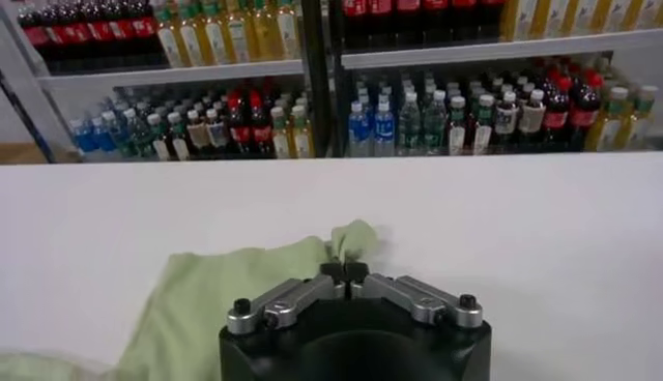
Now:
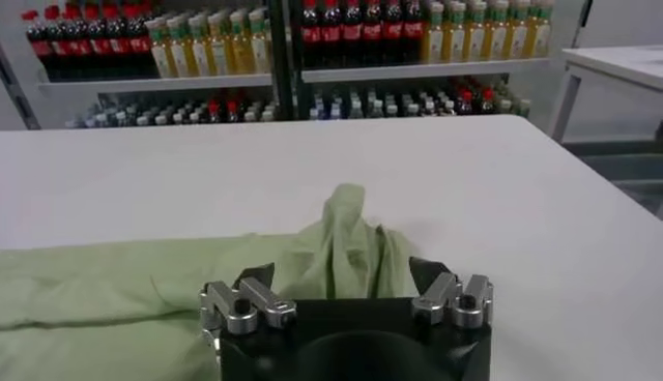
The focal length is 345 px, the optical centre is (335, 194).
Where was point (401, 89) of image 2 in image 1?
[467, 74]
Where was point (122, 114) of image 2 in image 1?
[132, 111]
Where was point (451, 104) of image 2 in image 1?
[539, 94]
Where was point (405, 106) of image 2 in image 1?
[475, 97]
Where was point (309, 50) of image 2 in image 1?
[351, 26]
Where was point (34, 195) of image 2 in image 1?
out of view
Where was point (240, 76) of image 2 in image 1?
[265, 62]
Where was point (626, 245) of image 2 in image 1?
out of view
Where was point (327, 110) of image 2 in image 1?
[374, 104]
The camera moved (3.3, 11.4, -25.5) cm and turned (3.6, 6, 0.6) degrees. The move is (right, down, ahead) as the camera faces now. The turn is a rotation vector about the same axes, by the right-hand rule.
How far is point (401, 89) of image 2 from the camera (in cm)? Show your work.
Match in image 1: (467, 74)
Lens distortion: small
With the camera's turn undone = (467, 74) rotated by (-3.6, -6, -0.6) degrees = (424, 100)
Shift in x = 424 - 401 = 23 px
Pixels from centre = 424 - 335 = 89 px
Depth = (focal length · move right - pixels from centre · move ahead) / shift = (345 · 3.3 - 89 · (-25.5)) / 23 = (1138.5 - (-2269.5)) / 23 = 3408 / 23 = 148.2 cm
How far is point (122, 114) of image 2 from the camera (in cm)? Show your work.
Match in image 1: (132, 111)
Lens distortion: small
With the camera's turn undone = (132, 111) rotated by (-3.6, -6, -0.6) degrees = (82, 131)
Shift in x = 82 - 122 = -40 px
Pixels from centre = 82 - 335 = -253 px
Depth = (focal length · move right - pixels from centre · move ahead) / shift = (345 · 3.3 - (-253) · (-25.5)) / (-40) = (1138.5 - 6451.5) / (-40) = -5313 / (-40) = 132.8 cm
